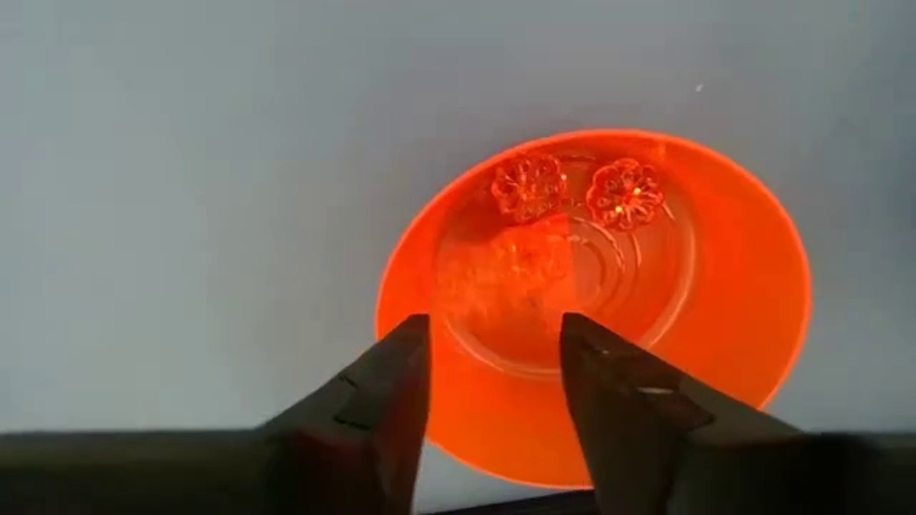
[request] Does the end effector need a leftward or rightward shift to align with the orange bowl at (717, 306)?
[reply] right
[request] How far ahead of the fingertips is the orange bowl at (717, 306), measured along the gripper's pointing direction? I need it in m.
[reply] ~0.041m
